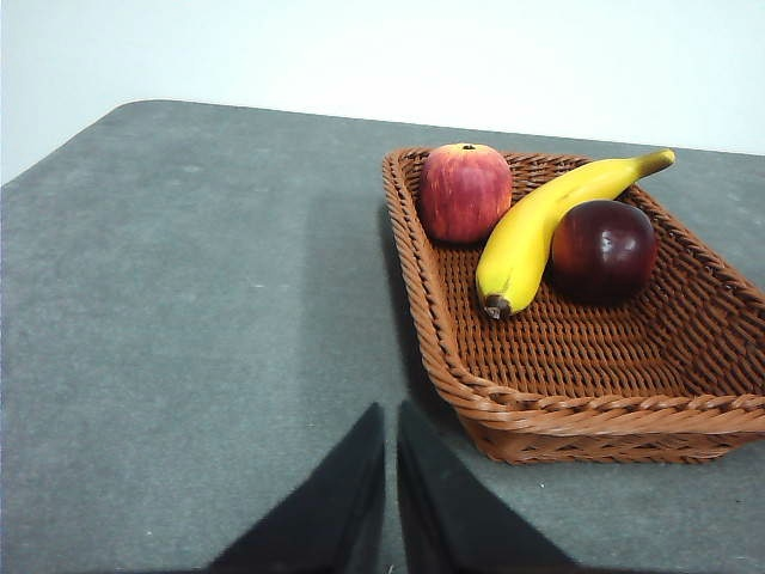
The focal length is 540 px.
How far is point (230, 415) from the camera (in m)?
0.27
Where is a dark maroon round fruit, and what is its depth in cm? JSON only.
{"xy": [604, 248], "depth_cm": 33.2}
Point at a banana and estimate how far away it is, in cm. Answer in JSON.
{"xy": [544, 229], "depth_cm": 36.4}
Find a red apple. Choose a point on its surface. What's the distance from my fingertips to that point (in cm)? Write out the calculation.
Where the fingertips would meet: at (395, 417), depth ≈ 12.3 cm
Red apple: at (465, 193), depth ≈ 37.6 cm
Forward = object depth - fingertip depth = 37.6 - 12.3 = 25.3 cm
Right of the fingertips ≈ 5.0 cm
Down from the fingertips ≈ -9.5 cm
Total distance = √(forward² + right² + down²) = √(25.3² + 5.0² + (-9.5)²) = 27.5 cm
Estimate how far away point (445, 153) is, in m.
0.39
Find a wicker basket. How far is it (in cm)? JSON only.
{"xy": [574, 383], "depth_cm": 30.1}
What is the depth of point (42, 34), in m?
0.62
